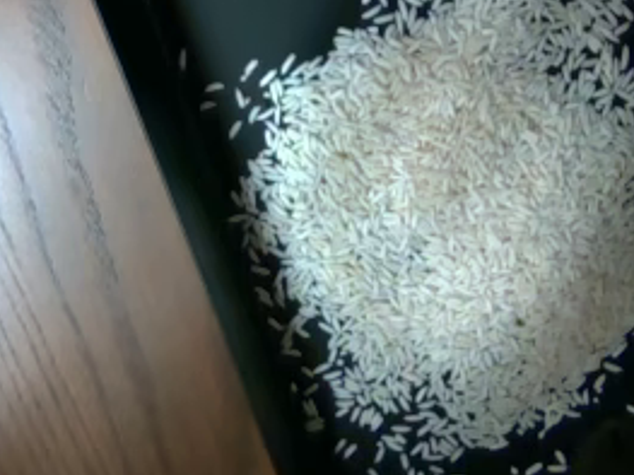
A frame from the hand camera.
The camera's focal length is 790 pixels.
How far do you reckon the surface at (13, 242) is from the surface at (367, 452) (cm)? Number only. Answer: 14.4
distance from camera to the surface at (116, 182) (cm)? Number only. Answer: 25.1
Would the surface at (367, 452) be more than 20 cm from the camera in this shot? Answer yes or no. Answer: Yes
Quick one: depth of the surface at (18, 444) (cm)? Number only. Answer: 27.6
